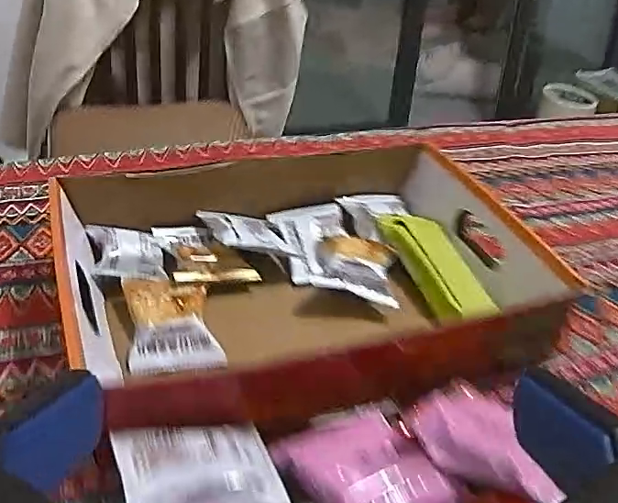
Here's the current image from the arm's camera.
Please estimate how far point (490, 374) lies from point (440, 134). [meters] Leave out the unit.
0.408

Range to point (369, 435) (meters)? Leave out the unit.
0.358

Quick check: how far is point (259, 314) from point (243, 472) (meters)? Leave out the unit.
0.169

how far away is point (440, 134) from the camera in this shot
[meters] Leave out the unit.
0.792

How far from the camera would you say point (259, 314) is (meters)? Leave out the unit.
0.492

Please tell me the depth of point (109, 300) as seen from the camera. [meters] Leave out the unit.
0.474

